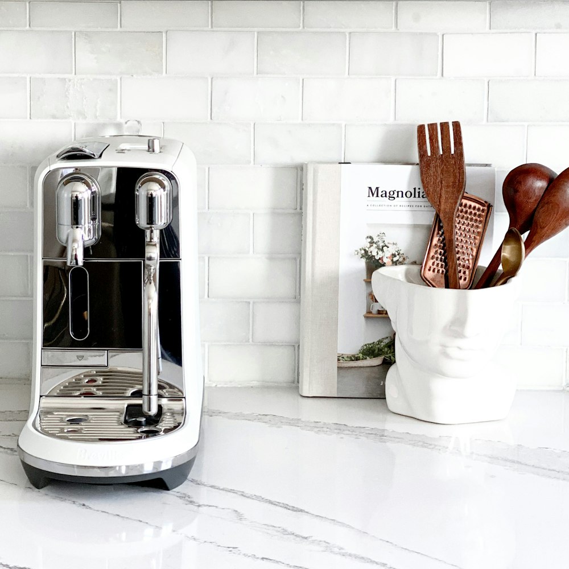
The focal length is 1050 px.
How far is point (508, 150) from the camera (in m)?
1.186
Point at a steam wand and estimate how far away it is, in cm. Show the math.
Position in the image: (151, 226)
Edges: (149, 414), (153, 172)
Size in the image = √((153 - 149)² + (414 - 172)²) = 242 px
Real size ≈ 21.4 cm
Distance from the camera = focal length × real size / size in the image = 1050 × 21.4 / 242 = 92.9 cm
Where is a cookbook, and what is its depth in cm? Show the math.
Position in the image: (343, 269)
Edges: (309, 395), (395, 165)
Size in the image = √((395 - 309)² + (395 - 165)²) = 246 px
Real size ≈ 27.3 cm
Distance from the camera = focal length × real size / size in the image = 1050 × 27.3 / 246 = 116.5 cm
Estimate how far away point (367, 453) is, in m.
1.028
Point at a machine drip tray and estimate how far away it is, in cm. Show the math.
Position in the image: (106, 418)
Edges: (36, 418), (184, 418)
Size in the image = 184 - 36 = 148 px
Real size ≈ 13.4 cm
Distance from the camera = focal length × real size / size in the image = 1050 × 13.4 / 148 = 95.1 cm
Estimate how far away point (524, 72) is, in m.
1.177
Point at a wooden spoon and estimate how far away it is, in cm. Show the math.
Position in the image: (520, 204)
Edges: (483, 287), (538, 164)
Size in the image = √((538 - 483)² + (287 - 164)²) = 135 px
Real size ≈ 14.3 cm
Distance from the camera = focal length × real size / size in the image = 1050 × 14.3 / 135 = 111.2 cm
